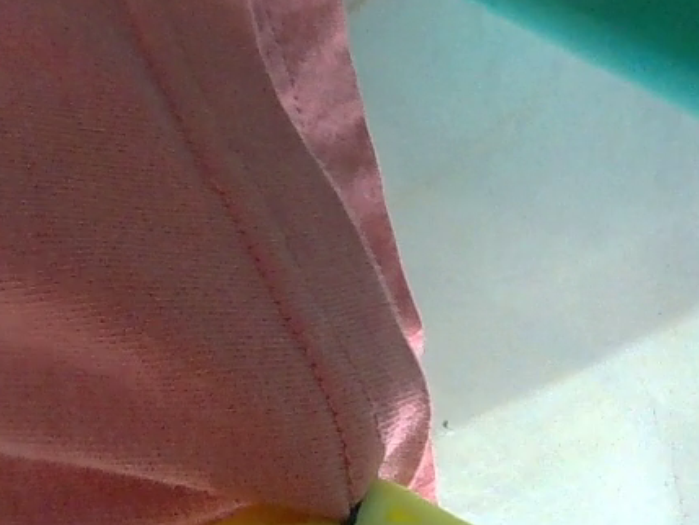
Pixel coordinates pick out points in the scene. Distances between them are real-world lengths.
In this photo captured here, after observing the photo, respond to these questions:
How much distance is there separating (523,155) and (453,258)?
0.026 meters

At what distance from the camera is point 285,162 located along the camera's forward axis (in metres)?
0.099

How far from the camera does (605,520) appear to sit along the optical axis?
186mm

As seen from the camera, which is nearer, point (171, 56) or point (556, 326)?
point (171, 56)

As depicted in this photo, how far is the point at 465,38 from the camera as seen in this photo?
12.6 cm

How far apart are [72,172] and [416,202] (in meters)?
0.067

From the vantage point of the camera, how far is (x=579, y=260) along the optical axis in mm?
153

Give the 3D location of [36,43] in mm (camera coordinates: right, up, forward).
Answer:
(-45, 32, 93)

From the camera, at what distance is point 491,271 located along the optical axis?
14.4cm

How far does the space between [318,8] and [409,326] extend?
0.066 metres

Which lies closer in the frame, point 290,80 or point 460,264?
point 290,80

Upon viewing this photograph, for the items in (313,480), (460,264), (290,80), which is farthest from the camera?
(460,264)

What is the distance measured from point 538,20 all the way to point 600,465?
4.73 inches

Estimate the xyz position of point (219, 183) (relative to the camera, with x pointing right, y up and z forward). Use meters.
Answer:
(-0.019, 0.011, 0.093)

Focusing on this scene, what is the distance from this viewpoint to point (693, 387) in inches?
7.17

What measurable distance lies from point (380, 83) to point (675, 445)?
14.2 centimetres

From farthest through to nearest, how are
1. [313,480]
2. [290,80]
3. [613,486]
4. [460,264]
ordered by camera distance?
[613,486], [460,264], [290,80], [313,480]

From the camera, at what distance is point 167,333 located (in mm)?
89

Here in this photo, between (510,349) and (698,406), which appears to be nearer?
(510,349)

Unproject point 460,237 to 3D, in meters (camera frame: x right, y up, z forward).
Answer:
(0.024, 0.005, 0.138)

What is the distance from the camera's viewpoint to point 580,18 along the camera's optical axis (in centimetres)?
13.4

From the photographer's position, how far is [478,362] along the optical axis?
0.150 meters
